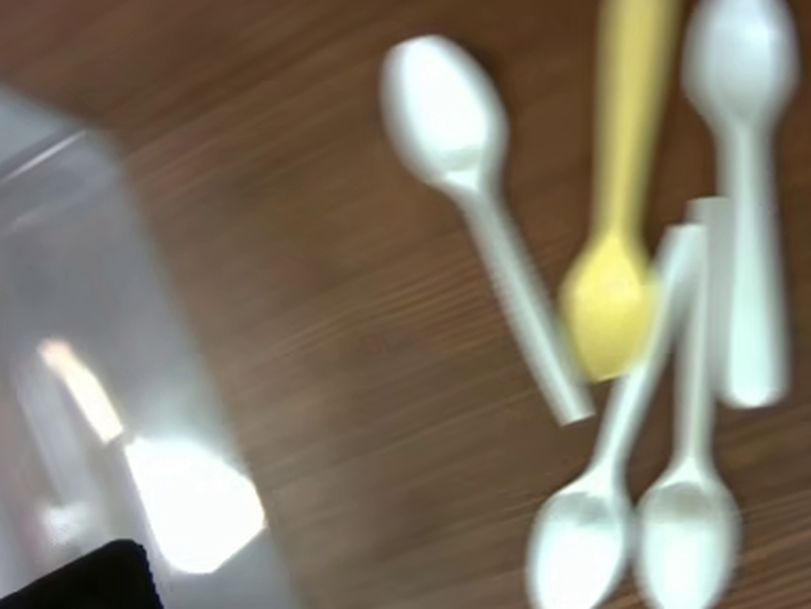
Need the vertical delta between the gripper's pointing axis and the white spoon seen at [439, 101] in tool coordinates. Report lengths in centimeters. No need to be exact. 4 cm up
Along the gripper's axis, how far is the yellow spoon seen at [609, 284] ahead of the jaws in centimeters? No need to be exact. 19 cm
From fingertips to the container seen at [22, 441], what's the distance in centimeters? No need to be exact. 33 cm
How far do I need to slide sideways to line up with the yellow spoon seen at [609, 284] in centimeters? No need to be exact. 5 cm to the right
Looking at the gripper, is the outermost spoon seen at [586, 522] off to its left or its right? right
How far is the white spoon seen at [439, 101] beyond where the jaws currently end, along the gripper axis in centimeters? No need to be exact. 22 cm
On which side, left or right, of the fingers is the white spoon seen at [439, 101]? left
